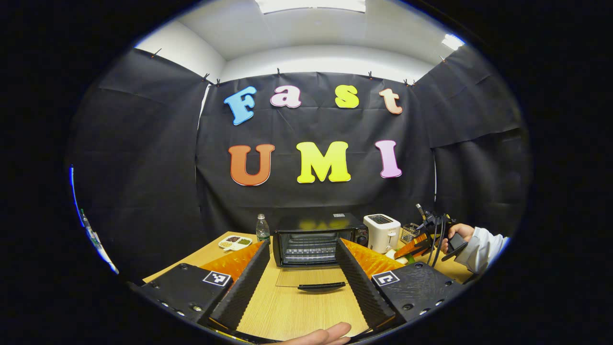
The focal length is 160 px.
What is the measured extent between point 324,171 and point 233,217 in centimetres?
68.4

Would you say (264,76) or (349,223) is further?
(264,76)

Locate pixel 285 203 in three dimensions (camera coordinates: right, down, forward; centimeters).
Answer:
(-11.2, 19.2, 90.5)

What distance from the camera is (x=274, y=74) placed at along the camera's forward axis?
0.945 meters

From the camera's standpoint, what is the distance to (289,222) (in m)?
0.540

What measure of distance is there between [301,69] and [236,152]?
3.052 feet

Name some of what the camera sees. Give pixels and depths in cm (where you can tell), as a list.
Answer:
- oven [315, 239]: 64.0 cm
- desk [287, 311]

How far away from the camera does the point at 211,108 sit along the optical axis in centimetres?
88.7

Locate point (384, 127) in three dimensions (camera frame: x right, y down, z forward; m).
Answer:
(0.570, -0.391, 0.928)

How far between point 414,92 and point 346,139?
32.81 inches

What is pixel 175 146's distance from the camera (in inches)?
25.59

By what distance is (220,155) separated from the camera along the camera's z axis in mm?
900

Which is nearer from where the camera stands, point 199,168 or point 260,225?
point 260,225

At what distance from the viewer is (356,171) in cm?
91.2

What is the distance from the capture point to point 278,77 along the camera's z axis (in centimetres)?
94.8

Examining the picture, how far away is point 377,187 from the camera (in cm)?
89.5

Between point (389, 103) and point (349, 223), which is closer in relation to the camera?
point (349, 223)

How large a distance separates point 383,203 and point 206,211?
1.189m
